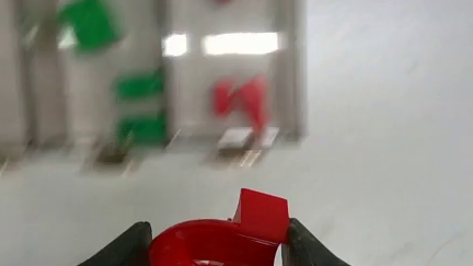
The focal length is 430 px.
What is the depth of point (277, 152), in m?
0.314
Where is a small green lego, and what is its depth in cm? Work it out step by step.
Position in the image: (89, 14)
Opposite edges: (73, 31), (112, 12)
Size in pixels = √((112 - 73)² + (31 - 12)²) = 43 px
Physical size ≈ 2.7 cm
Distance = focal length · physical size / size in pixels = 430 · 2.7 / 43 = 27.0 cm
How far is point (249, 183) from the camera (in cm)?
31.8
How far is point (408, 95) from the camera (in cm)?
30.8
